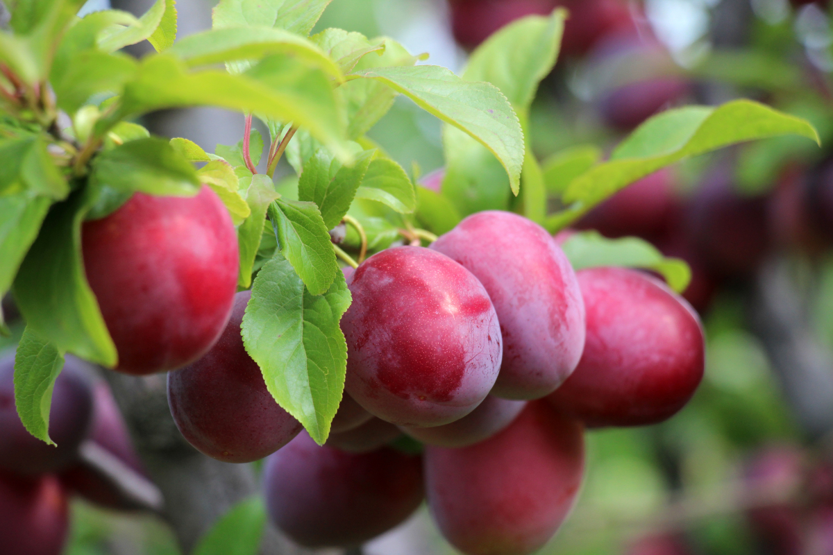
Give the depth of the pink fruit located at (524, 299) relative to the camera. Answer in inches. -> It's 10.8 inches away.
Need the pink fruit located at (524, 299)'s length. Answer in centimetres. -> Approximately 5.3 centimetres.
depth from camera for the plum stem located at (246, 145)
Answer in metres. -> 0.261 metres.
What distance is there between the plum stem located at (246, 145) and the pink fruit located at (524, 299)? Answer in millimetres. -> I get 87 millimetres.
